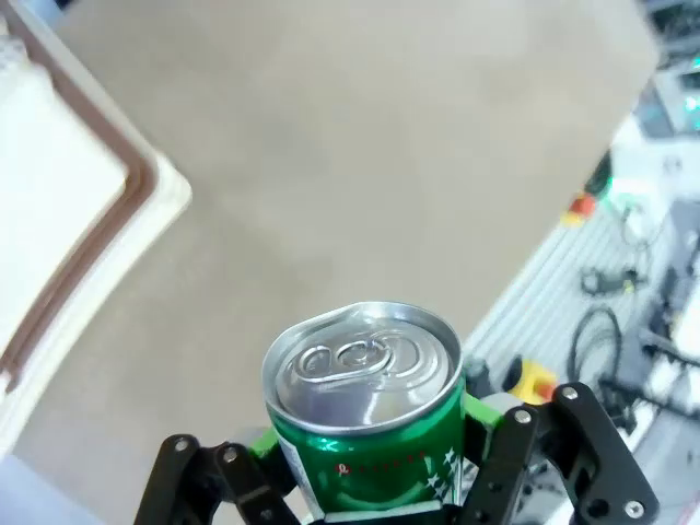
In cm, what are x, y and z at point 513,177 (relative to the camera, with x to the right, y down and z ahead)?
(19.6, -13.0, 45.9)

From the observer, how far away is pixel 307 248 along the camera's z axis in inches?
15.35

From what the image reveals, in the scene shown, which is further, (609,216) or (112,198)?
(609,216)

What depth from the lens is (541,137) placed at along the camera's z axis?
466mm

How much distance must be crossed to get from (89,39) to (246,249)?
281 mm

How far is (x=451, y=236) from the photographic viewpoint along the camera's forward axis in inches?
17.38

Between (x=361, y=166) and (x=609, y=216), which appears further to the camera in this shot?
(x=609, y=216)

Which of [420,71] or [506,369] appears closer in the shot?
[420,71]

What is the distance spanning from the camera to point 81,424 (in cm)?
33.1

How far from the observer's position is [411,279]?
1.421 ft

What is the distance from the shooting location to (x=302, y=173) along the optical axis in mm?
375

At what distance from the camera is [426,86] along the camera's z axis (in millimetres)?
401

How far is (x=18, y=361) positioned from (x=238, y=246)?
10.93 inches

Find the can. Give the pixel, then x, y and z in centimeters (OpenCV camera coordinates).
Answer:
(366,410), at (0.2, 3.3, 9.6)

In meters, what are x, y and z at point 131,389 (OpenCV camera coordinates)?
(-0.230, 0.111, 0.348)

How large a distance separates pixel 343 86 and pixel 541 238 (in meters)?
0.319

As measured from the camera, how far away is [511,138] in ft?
1.474

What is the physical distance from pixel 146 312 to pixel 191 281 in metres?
0.056
